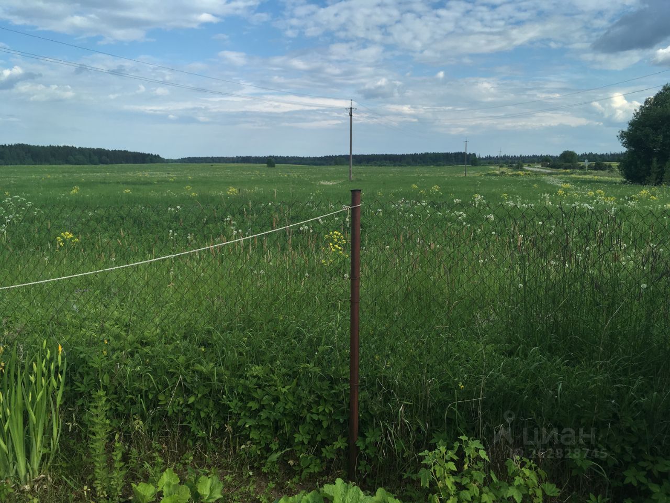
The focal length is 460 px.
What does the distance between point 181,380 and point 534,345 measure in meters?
2.53

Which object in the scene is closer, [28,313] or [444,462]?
[444,462]

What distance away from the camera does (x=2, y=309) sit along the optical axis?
13.7 ft

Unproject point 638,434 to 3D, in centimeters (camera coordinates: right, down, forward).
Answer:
(177, 106, 270)

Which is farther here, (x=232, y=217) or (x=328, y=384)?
(x=232, y=217)

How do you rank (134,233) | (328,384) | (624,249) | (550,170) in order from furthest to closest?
(550,170), (134,233), (624,249), (328,384)

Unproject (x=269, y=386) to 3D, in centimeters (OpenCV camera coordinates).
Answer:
(-44, 92, 316)

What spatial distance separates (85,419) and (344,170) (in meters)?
66.8

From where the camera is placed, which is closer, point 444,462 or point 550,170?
point 444,462

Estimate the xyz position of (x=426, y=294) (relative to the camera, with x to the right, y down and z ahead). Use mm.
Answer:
(800, 371, 4047)

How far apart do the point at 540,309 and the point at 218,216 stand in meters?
9.06

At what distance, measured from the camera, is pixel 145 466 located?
286 centimetres

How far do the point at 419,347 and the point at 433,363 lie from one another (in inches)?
7.5

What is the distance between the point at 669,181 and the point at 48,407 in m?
40.7

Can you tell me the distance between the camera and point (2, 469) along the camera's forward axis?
8.54 ft

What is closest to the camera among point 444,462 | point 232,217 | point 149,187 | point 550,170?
point 444,462

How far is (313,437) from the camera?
3.05 m

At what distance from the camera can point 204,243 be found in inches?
257

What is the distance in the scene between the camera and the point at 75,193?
19.4 m

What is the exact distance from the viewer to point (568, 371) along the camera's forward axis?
10.1 ft

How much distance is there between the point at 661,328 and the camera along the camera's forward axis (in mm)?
3283

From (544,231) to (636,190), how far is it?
69.2 ft

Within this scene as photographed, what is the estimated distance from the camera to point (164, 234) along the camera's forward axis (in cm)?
741
